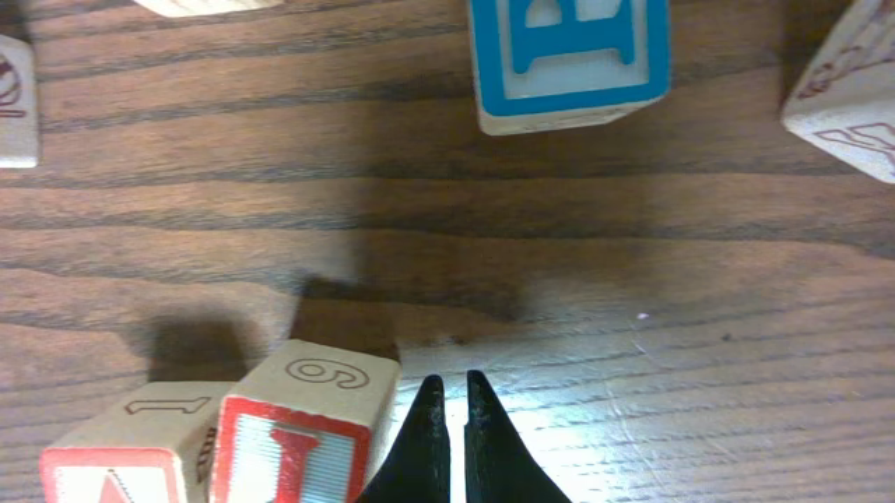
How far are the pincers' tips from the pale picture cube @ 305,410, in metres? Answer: I'd put it at 0.028 m.
